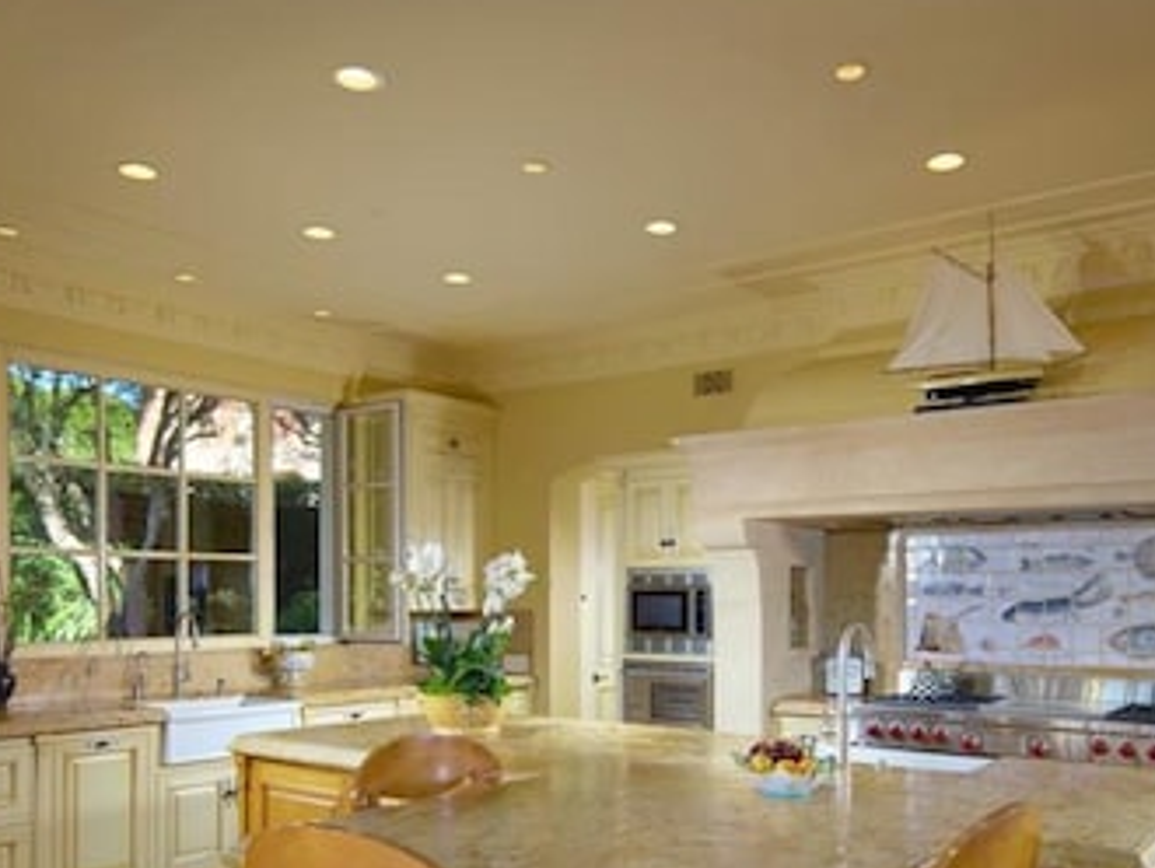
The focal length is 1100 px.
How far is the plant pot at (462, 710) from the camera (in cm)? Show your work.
Edges: (420, 710), (506, 714)
Physical size ≈ 26.9 cm
Apparent size = √((506 − 420)² + (714 − 710)²) = 86 px
Depth = focal length × physical size / apparent size = 1100 × 26.9 / 86 = 344.1 cm
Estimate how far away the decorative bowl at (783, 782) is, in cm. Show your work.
Edges: (750, 780), (824, 780)
Physical size ≈ 16.4 cm
Apparent size = 824 − 750 = 74 px
Depth = focal length × physical size / apparent size = 1100 × 16.4 / 74 = 243.8 cm
